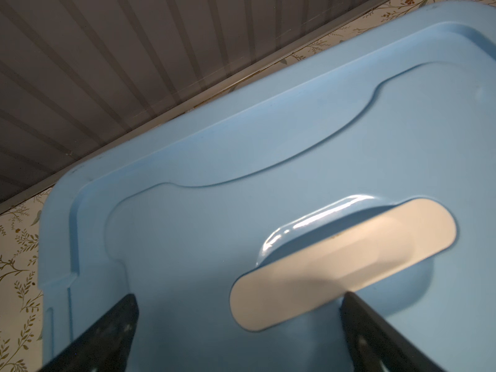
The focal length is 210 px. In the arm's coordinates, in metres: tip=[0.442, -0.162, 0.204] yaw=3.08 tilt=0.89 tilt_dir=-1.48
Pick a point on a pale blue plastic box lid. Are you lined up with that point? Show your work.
Pale blue plastic box lid: at (402, 117)
Going straight down, the gripper lands at: (240, 304)
Gap right in the picture ≈ 0.099 m
Gap up in the picture ≈ 0.092 m
Picture right, in the arm's axes = (cos(yaw), sin(yaw)) = (cos(3.08), sin(3.08)) = (-0.998, 0.062)
Picture up, in the arm's axes = (-sin(yaw), cos(yaw)) = (-0.062, -0.998)
Move = gap right × picture right + gap up × picture up = 0.099 × (-0.998, 0.062) + 0.092 × (-0.062, -0.998) = (-0.105, -0.086) m
Target = tip + move = (0.442, -0.162) + (-0.105, -0.086) = (0.337, -0.248) m
Distance to move = √((-0.105)² + (-0.086)²) = 0.136 m
Lined up (within 0.02 m)? 0.136 ≥ 0.02, so no
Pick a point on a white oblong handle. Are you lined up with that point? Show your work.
White oblong handle: at (379, 247)
Going straight down, the gripper lands at: (240, 304)
Gap right in the picture ≈ 0.069 m
Gap up in the picture ≈ 0.023 m
Picture right, in the arm's axes = (cos(yaw), sin(yaw)) = (cos(3.08), sin(3.08)) = (-0.998, 0.062)
Picture up, in the arm's axes = (-sin(yaw), cos(yaw)) = (-0.062, -0.998)
Move = gap right × picture right + gap up × picture up = 0.069 × (-0.998, 0.062) + 0.023 × (-0.062, -0.998) = (-0.070, -0.019) m
Target = tip + move = (0.442, -0.162) + (-0.070, -0.019) = (0.372, -0.181) m
Distance to move = √((-0.070)² + (-0.019)²) = 0.073 m
Lined up (within 0.02 m)? 0.073 ≥ 0.02, so no
